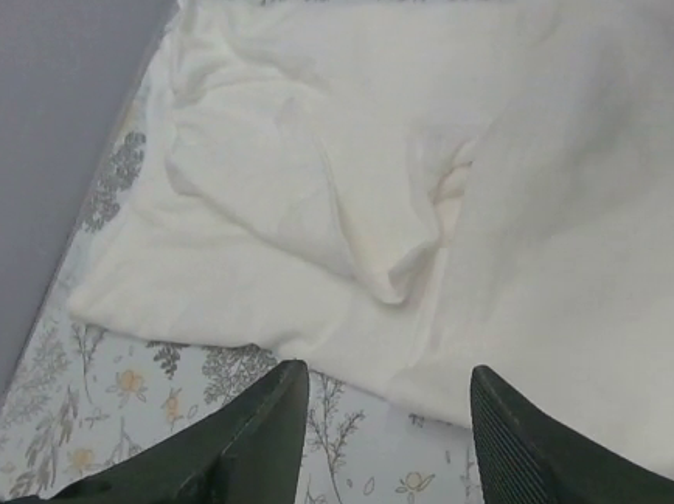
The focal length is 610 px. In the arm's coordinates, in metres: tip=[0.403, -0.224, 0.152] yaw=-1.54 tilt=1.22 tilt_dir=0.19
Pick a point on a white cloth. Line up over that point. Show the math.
White cloth: pixel (662, 162)
Going straight down, the gripper lands at: (516, 431)
Gap right in the image ~ 0.075 m
Gap up in the image ~ 0.118 m
Image right, in the arm's axes = (cos(yaw), sin(yaw)) = (cos(-1.54), sin(-1.54)) = (0.031, -1.000)
Image up, in the arm's axes = (-sin(yaw), cos(yaw)) = (1.000, 0.031)
Move = gap right * image right + gap up * image up = 0.075 * (0.031, -1.000) + 0.118 * (1.000, 0.031) = (0.120, -0.071) m
Goal = tip + move = (0.403, -0.224) + (0.120, -0.071) = (0.523, -0.295) m
Distance to move = sqrt(0.120**2 + (-0.071)**2) = 0.139 m
Lined up before the move (within 0.02 m)? 0.139 >= 0.02, so no
